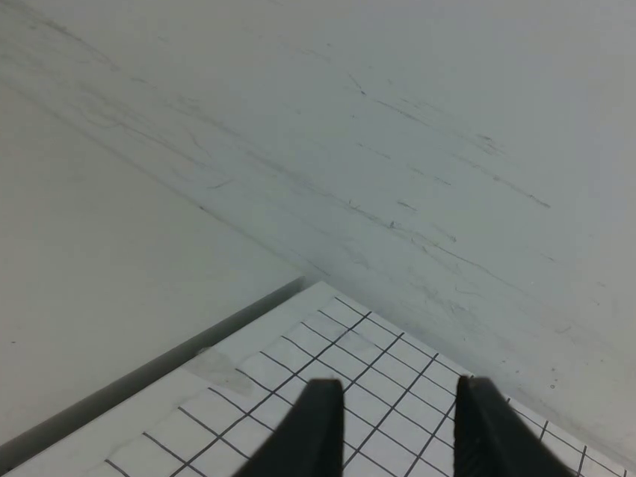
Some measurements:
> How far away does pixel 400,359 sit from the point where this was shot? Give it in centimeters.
~73.6 centimeters
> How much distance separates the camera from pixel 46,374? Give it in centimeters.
~55.9 centimeters
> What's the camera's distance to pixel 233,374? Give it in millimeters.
~632 millimeters
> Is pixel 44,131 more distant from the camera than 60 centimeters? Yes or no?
yes
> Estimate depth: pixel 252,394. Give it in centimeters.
~61.6 centimeters
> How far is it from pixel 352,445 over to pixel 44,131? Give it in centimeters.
~59.9 centimeters
